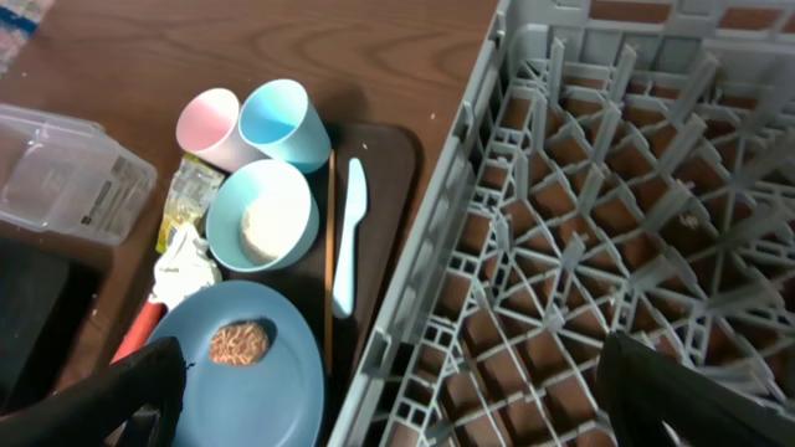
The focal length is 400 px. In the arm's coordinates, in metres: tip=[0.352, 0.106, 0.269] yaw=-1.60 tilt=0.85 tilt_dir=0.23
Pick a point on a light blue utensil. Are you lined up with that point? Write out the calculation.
Light blue utensil: at (345, 236)
Spot straight below the gripper: (485, 380)
Error right in the image ≈ -0.129 m
Error up in the image ≈ 0.136 m
Image right, in the arm's axes = (cos(yaw), sin(yaw)) = (cos(-1.60), sin(-1.60)) = (-0.029, -1.000)
Image up, in the arm's axes = (-sin(yaw), cos(yaw)) = (1.000, -0.029)
Move = error right × image right + error up × image up = -0.129 × (-0.029, -1.000) + 0.136 × (1.000, -0.029) = (0.140, 0.125) m
Target = tip + move = (0.352, 0.106) + (0.140, 0.125) = (0.492, 0.231) m
Length of the move = √(0.140² + 0.125²) = 0.188 m
Lined up (within 0.02 m)? 0.188 ≥ 0.02, so no
